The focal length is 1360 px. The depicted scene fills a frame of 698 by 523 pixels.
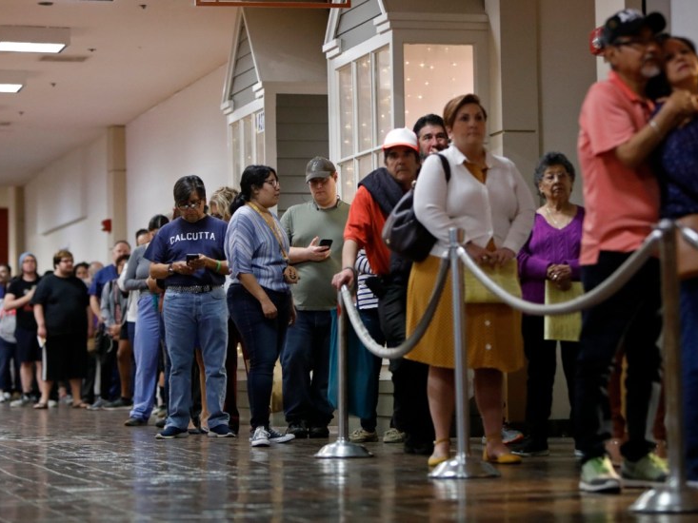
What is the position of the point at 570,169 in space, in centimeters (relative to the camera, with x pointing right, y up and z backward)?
(112, 46, -683)

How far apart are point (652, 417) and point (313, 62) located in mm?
8757

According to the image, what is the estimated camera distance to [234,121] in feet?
44.7

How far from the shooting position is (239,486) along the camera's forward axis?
5.19 m

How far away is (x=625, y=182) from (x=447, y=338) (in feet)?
4.44

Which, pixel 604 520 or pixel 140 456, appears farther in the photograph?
pixel 140 456

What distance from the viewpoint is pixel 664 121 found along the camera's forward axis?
436 cm

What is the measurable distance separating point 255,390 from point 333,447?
44.8 inches

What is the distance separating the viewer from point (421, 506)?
4.36 metres

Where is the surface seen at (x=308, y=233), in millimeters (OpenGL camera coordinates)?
(-247, 170, -8221)

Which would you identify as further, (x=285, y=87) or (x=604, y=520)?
(x=285, y=87)

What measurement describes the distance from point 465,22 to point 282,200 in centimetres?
492

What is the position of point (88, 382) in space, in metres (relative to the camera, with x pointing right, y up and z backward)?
(-2.88, -1.34, -15.04)

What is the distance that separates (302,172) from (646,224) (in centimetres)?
933

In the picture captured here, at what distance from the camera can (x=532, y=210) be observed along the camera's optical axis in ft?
19.0

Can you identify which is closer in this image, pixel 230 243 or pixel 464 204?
pixel 464 204

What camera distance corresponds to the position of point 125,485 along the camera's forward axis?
5.33 m

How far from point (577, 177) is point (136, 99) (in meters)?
11.8

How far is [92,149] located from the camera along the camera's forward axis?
77.2ft

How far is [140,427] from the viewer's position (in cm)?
1007

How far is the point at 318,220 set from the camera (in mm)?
8251

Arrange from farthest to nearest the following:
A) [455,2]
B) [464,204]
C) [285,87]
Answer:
[285,87]
[455,2]
[464,204]

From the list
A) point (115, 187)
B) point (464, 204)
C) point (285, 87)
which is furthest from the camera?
point (115, 187)
